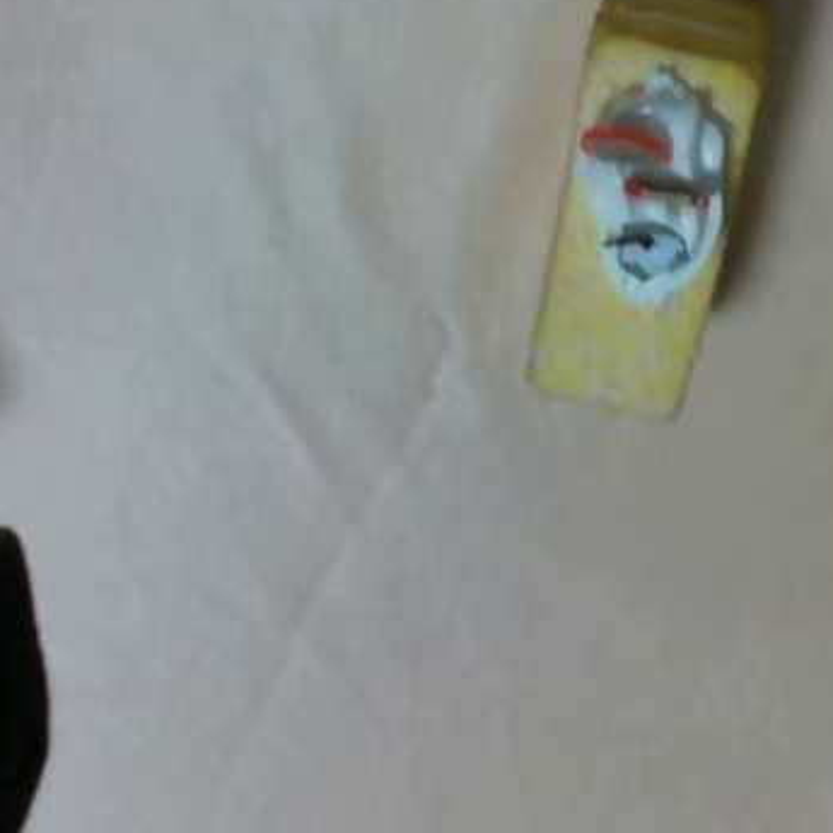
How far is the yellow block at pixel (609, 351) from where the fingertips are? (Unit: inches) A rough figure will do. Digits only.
4
